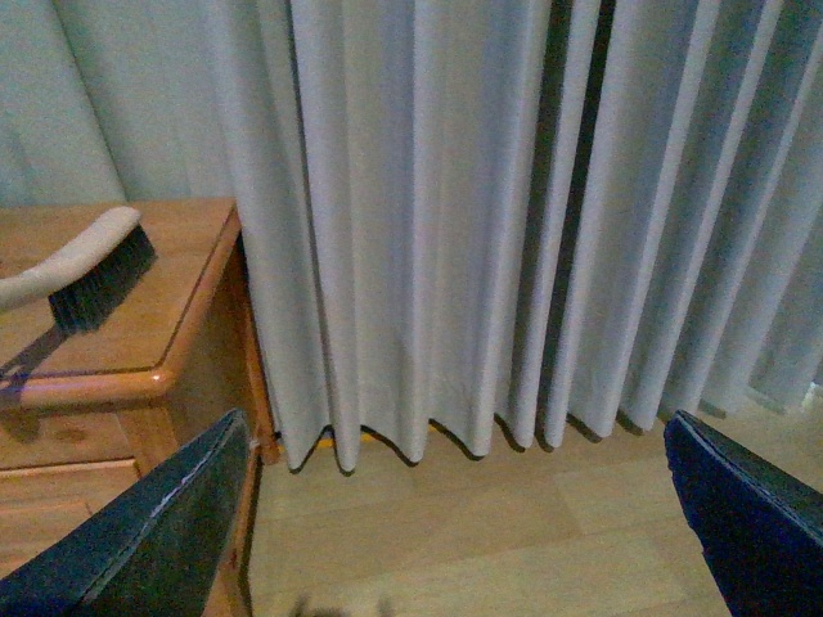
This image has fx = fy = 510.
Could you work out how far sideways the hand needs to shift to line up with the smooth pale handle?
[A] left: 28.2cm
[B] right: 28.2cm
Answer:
A
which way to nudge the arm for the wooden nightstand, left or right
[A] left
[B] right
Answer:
A
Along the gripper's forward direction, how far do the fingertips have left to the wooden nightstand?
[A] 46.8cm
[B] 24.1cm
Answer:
B
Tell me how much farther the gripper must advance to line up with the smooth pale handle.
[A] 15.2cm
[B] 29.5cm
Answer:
B
